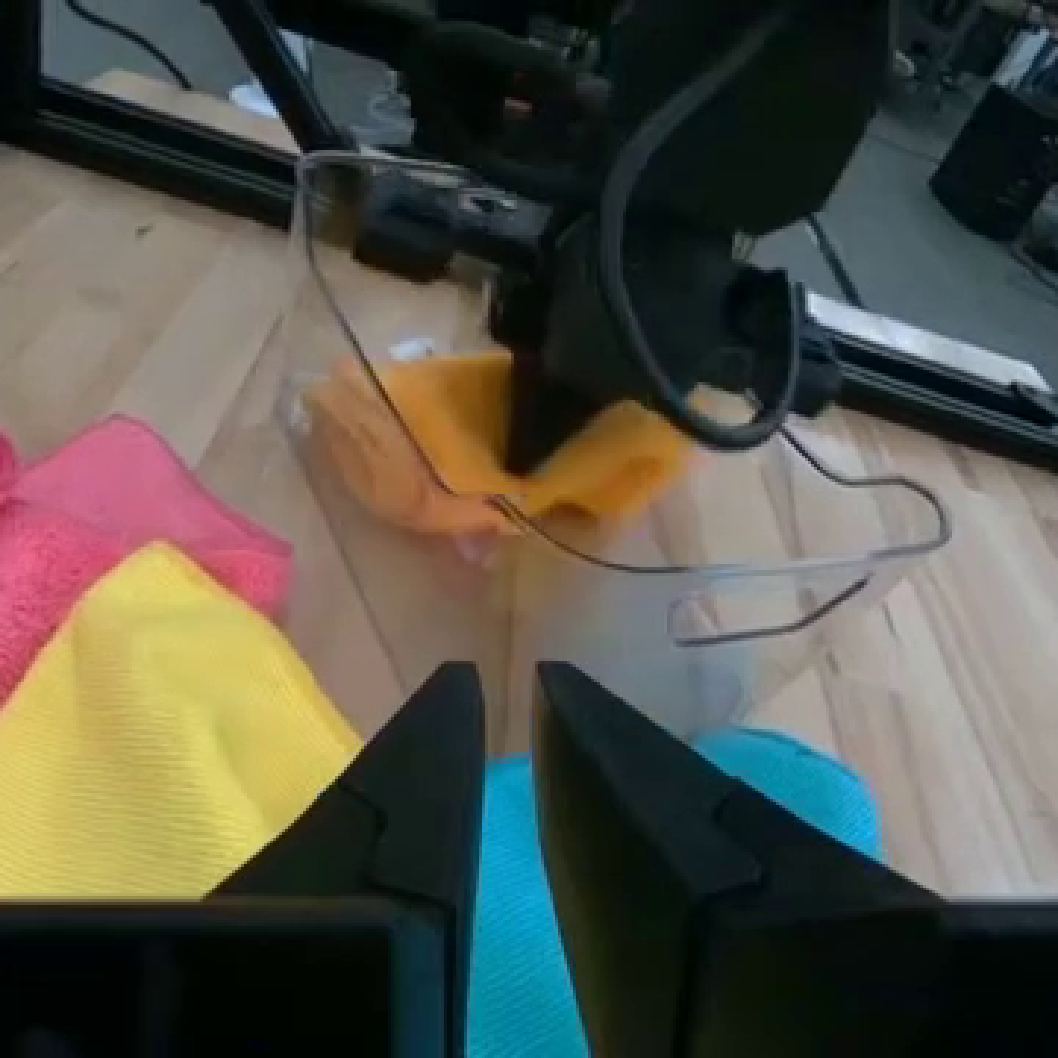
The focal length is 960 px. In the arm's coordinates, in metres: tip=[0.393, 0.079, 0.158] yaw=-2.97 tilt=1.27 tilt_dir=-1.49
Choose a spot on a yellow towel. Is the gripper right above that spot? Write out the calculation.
Yellow towel: at (163, 745)
Going straight down, the gripper lands: below the picture
Offset right in the picture ≈ -0.045 m
Offset up in the picture ≈ 0.080 m
Picture right, in the arm's axes = (cos(yaw), sin(yaw)) = (cos(-2.97), sin(-2.97)) = (-0.985, -0.171)
Picture up, in the arm's axes = (-sin(yaw), cos(yaw)) = (0.171, -0.985)
Move = offset right * picture right + offset up * picture up = -0.045 * (-0.985, -0.171) + 0.080 * (0.171, -0.985) = (0.058, -0.071) m
New position = tip + move = (0.393, 0.079) + (0.058, -0.071) = (0.451, 0.008) m
Length of the move = sqrt(0.058^2 + (-0.071)^2) = 0.092 m
Lined up (within 0.02 m)? 0.092 >= 0.02, so no
